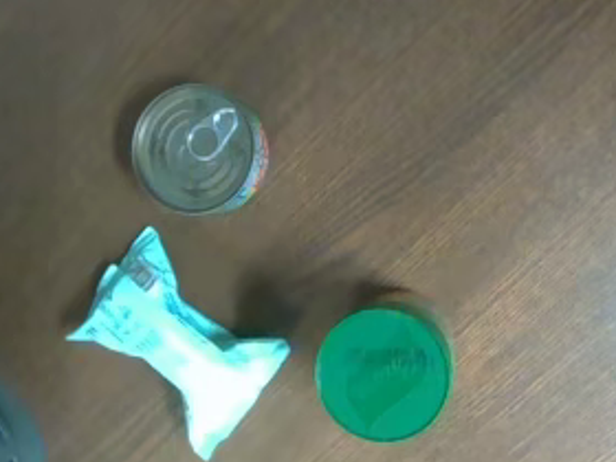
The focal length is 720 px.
width of the green-lidded jar @ <386, 350> in scene: 69mm
